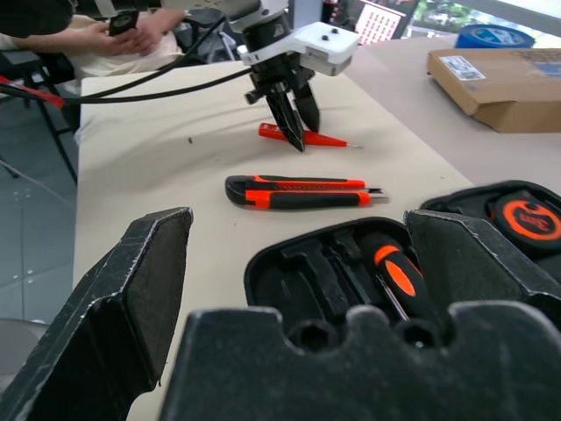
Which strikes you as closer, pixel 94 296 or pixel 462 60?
pixel 94 296

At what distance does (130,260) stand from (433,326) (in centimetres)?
5.3

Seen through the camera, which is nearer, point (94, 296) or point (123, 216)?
point (94, 296)

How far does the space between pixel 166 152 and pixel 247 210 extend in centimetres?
13.2

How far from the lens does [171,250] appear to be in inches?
3.22

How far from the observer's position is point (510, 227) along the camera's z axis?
279 mm

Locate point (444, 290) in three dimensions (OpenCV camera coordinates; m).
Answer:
(0.039, 0.019, 0.081)

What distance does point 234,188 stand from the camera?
31.6cm

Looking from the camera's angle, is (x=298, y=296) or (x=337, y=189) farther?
(x=337, y=189)

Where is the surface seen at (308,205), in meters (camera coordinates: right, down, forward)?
(0.027, -0.003, 0.307)

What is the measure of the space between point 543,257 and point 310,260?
0.180 m

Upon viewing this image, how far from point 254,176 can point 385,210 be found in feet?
0.402

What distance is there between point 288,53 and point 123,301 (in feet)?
1.036

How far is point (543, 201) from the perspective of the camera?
30.8cm

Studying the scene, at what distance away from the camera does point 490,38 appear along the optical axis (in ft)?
1.612

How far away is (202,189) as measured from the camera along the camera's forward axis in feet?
1.098

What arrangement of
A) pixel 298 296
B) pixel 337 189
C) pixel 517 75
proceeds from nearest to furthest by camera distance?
pixel 298 296
pixel 337 189
pixel 517 75

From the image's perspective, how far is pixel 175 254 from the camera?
0.085 meters

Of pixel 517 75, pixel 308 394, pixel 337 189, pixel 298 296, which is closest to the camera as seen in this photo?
pixel 308 394

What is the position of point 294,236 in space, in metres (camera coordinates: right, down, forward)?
(0.015, 0.023, 0.288)

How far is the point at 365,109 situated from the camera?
16.72 inches

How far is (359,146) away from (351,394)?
34.9cm

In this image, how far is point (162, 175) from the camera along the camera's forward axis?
1.152ft
